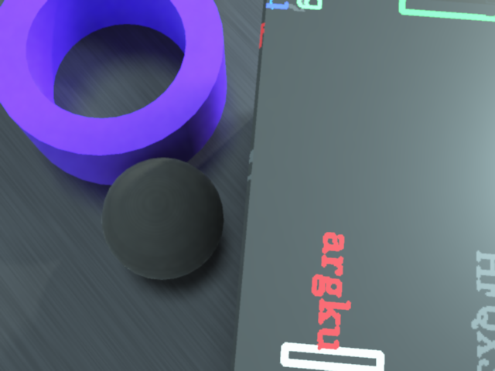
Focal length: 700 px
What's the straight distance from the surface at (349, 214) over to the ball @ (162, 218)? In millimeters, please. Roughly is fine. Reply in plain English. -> Straight-line distance, the surface at (349, 214) to the ball @ (162, 218): 160 mm.
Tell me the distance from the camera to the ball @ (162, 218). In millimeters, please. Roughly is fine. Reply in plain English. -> The photo places the ball @ (162, 218) at a depth of 300 mm.
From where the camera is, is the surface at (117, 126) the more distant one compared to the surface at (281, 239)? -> Yes.
